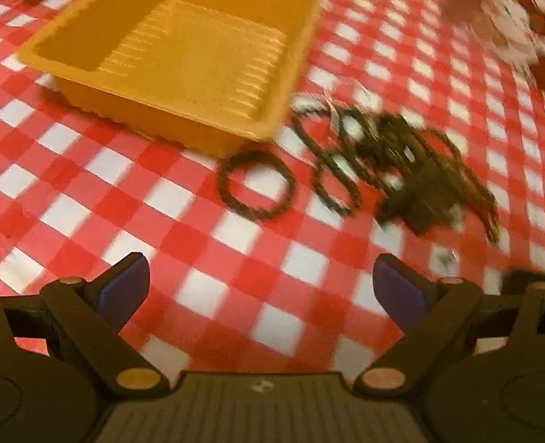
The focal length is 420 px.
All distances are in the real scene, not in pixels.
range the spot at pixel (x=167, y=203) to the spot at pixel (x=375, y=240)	16.4 cm
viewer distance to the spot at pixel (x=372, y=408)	5.7 cm
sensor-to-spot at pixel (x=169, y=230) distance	28.9 cm
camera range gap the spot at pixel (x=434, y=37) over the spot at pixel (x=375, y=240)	21.6 cm
